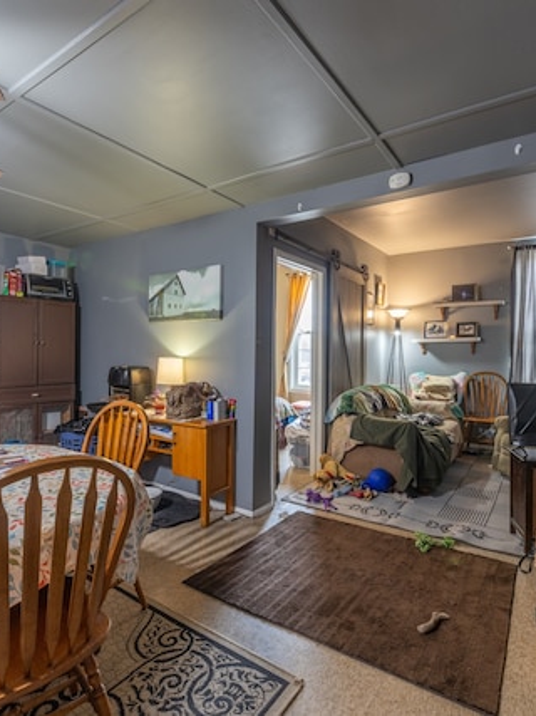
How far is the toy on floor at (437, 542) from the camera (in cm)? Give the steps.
Edges: (414, 542), (455, 547)
Physical size ≈ 26.5 cm
Apparent size = √((455 - 414)² + (547 - 542)²) = 41 px
Focal length ≈ 400 px
Depth = focal length · physical size / apparent size = 400 · 26.5 / 41 = 258.5 cm
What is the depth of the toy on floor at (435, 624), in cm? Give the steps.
Edges: (419, 634), (445, 612)
Physical size ≈ 15.5 cm
Apparent size = √((445 - 419)² + (634 - 612)²) = 34 px
Depth = focal length · physical size / apparent size = 400 · 15.5 / 34 = 182.4 cm
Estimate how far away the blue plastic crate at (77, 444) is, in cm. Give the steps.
Edges: (58, 438), (96, 445)
Physical size ≈ 31.1 cm
Apparent size = √((96 - 58)² + (445 - 438)²) = 39 px
Depth = focal length · physical size / apparent size = 400 · 31.1 / 39 = 319.0 cm
